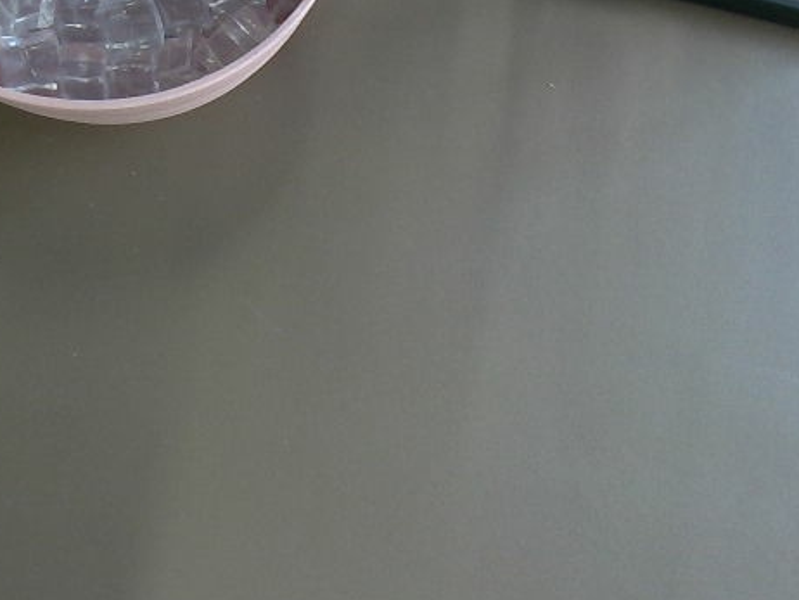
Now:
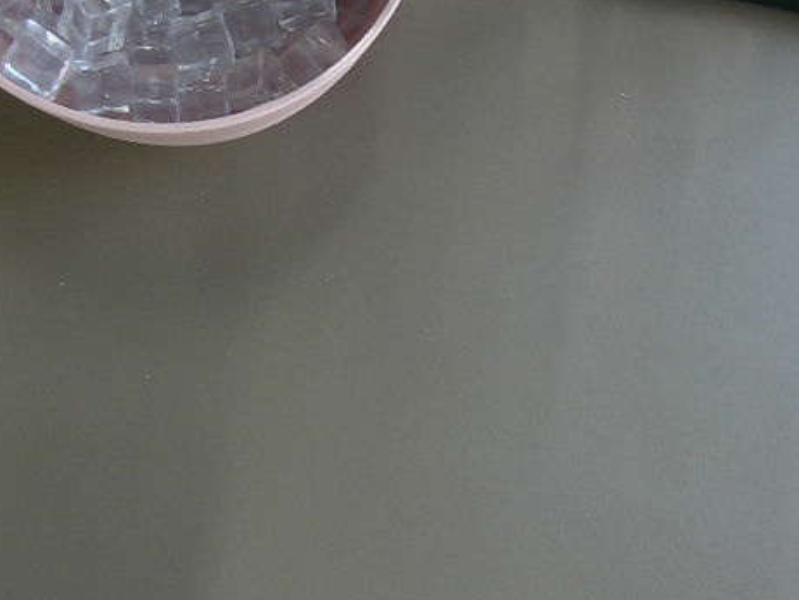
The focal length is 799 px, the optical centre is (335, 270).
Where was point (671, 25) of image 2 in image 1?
[601, 18]
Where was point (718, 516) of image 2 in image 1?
[634, 495]
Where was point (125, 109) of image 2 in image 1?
[52, 86]
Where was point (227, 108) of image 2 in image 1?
[156, 87]
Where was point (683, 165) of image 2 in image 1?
[609, 155]
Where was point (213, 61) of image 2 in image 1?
[142, 41]
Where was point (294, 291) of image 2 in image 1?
[226, 272]
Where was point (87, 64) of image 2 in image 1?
[15, 41]
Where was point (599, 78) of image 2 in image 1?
[529, 69]
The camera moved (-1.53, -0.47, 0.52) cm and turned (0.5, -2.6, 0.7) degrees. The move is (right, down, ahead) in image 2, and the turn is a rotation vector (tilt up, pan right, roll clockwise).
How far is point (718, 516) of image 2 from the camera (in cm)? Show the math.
In image 1: (634, 495)
Lens distortion: small
Without the rotation = (634, 495) rotated by (-0.5, 2.6, -0.7) degrees = (680, 503)
Disparity in x = 680 - 718 = -38 px
Pixels from centre = 680 - 335 = 345 px
Depth = (focal length × move right - pixels from centre × move ahead) / disparity = (799 × (-1.53) - 345 × 0.52) / (-38) = (-1222.47 - 179.4) / (-38) = -1401.87 / (-38) = 36.9 cm
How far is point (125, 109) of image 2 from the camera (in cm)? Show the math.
In image 1: (52, 86)
Lens distortion: small
Without the rotation = (52, 86) rotated by (-0.5, 2.6, -0.7) degrees = (91, 99)
Disparity in x = 91 - 125 = -34 px
Pixels from centre = 91 - 335 = -244 px
Depth = (focal length × move right - pixels from centre × move ahead) / disparity = (799 × (-1.53) - (-244) × 0.52) / (-34) = (-1222.47 - (-126.88)) / (-34) = -1095.59 / (-34) = 32.2 cm
